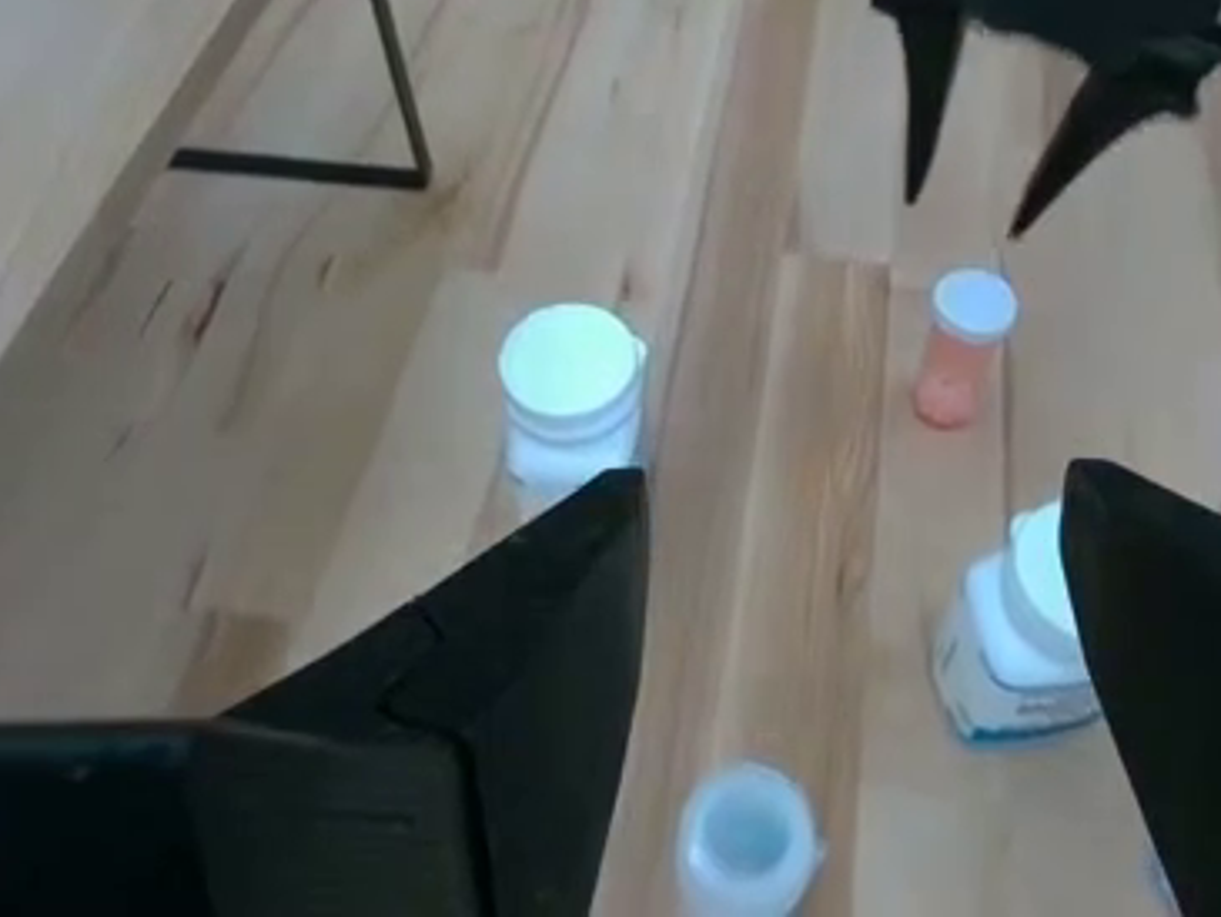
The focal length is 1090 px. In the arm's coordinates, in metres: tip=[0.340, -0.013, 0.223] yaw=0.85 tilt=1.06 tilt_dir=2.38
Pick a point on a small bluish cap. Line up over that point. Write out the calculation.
Small bluish cap: at (744, 828)
Spot straight below the gripper: below the image
Error right in the image ≈ -0.002 m
Error up in the image ≈ 0.017 m
Image right, in the arm's axes = (cos(yaw), sin(yaw)) = (cos(0.85), sin(0.85)) = (0.660, 0.751)
Image up, in the arm's axes = (-sin(yaw), cos(yaw)) = (-0.751, 0.660)
Move = error right · image right + error up · image up = -0.002 · (0.660, 0.751) + 0.017 · (-0.751, 0.660) = (-0.014, 0.010) m
Target = tip + move = (0.340, -0.013) + (-0.014, 0.010) = (0.326, -0.003) m
Distance to move = √((-0.014)² + 0.010²) = 0.017 m
Lined up to begin with (within 0.02 m)? 0.017 < 0.02, so yes
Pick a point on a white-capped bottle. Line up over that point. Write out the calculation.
White-capped bottle: at (567, 369)
Spot straight below the gripper: below the image
Error right in the image ≈ -0.052 m
Error up in the image ≈ 0.127 m
Image right, in the arm's axes = (cos(yaw), sin(yaw)) = (cos(0.85), sin(0.85)) = (0.660, 0.751)
Image up, in the arm's axes = (-sin(yaw), cos(yaw)) = (-0.751, 0.660)
Move = error right · image right + error up · image up = -0.052 · (0.660, 0.751) + 0.127 · (-0.751, 0.660) = (-0.130, 0.045) m
Target = tip + move = (0.340, -0.013) + (-0.130, 0.045) = (0.210, 0.032) m
Distance to move = √((-0.130)² + 0.045²) = 0.138 m
Lined up to begin with (within 0.02 m)? 0.138 ≥ 0.02, so no
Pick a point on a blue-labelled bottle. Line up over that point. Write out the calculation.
Blue-labelled bottle: at (1031, 624)
Spot straight below the gripper: below the image
Error right in the image ≈ 0.068 m
Error up in the image ≈ 0.061 m
Image right, in the arm's axes = (cos(yaw), sin(yaw)) = (cos(0.85), sin(0.85)) = (0.660, 0.751)
Image up, in the arm's axes = (-sin(yaw), cos(yaw)) = (-0.751, 0.660)
Move = error right · image right + error up · image up = 0.068 · (0.660, 0.751) + 0.061 · (-0.751, 0.660) = (-0.001, 0.091) m
Target = tip + move = (0.340, -0.013) + (-0.001, 0.091) = (0.339, 0.078) m
Distance to move = √((-0.001)² + 0.091²) = 0.091 m
Lined up to begin with (within 0.02 m)? 0.091 ≥ 0.02, so no
